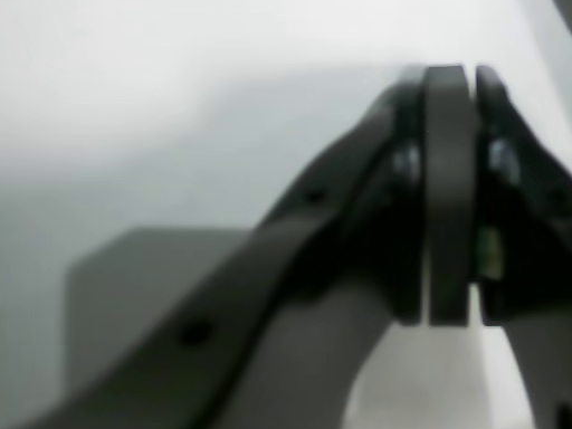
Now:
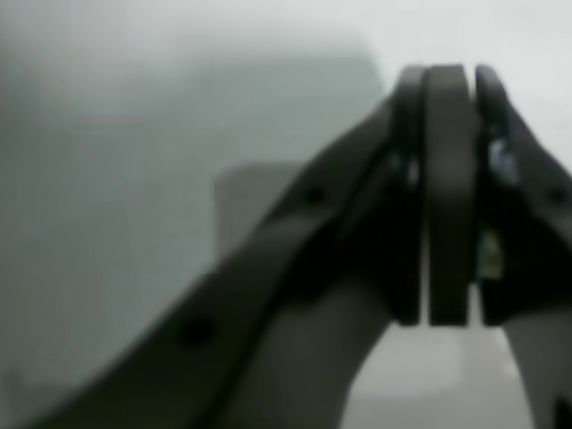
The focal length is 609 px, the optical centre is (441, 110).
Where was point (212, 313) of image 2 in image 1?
on the gripper
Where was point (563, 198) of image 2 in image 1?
on the gripper
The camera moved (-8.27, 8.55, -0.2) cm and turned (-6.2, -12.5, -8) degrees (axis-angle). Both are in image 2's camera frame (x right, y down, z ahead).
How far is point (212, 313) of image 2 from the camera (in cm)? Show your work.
Match in image 1: it moves with the camera, so can't triangulate
Depth by eye ≈ 6.5 cm
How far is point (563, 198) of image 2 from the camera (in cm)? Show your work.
Match in image 1: it moves with the camera, so can't triangulate
Depth by eye ≈ 8.6 cm
